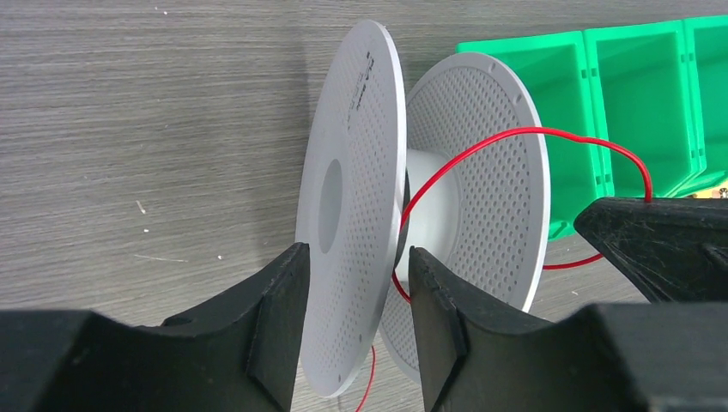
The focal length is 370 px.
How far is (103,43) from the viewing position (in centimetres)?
26.0

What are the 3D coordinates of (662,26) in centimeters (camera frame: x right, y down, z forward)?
(26.6, -16.2, 32.7)

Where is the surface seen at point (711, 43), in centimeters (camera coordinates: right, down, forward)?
(38.0, -18.1, 40.3)

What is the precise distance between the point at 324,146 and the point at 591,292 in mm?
367

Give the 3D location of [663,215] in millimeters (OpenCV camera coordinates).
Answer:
(97, 2, 118)

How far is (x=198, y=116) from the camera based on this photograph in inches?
11.08

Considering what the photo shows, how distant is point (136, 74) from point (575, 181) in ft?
1.195

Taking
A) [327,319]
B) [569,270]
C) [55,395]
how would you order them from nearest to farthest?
[55,395] < [327,319] < [569,270]

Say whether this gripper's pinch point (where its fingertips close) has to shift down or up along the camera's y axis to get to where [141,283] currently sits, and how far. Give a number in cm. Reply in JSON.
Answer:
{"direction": "down", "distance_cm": 3.8}

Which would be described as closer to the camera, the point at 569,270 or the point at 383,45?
the point at 383,45

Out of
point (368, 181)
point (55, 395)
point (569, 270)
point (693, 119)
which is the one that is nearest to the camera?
point (55, 395)

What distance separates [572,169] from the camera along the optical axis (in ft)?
1.069

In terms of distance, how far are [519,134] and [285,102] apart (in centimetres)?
20.3

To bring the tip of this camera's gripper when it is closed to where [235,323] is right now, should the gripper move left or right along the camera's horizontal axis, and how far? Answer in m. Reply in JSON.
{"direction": "left", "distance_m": 0.021}

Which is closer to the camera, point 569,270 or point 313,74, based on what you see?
point 313,74

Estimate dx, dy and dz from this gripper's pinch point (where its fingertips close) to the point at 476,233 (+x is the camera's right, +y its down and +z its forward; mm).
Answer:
(56, -6, 26)

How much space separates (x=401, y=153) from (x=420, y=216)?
0.073 meters

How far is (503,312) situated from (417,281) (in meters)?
0.040

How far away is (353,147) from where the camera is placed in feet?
0.553

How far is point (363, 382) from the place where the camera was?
0.334m

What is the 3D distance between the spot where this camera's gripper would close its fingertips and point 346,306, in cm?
2.3

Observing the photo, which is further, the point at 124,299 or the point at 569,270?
the point at 569,270

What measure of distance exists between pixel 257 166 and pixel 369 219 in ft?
0.609

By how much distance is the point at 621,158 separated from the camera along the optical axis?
1.318 feet

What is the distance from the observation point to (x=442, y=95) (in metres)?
0.223

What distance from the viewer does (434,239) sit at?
191 mm

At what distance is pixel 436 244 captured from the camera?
0.630 ft
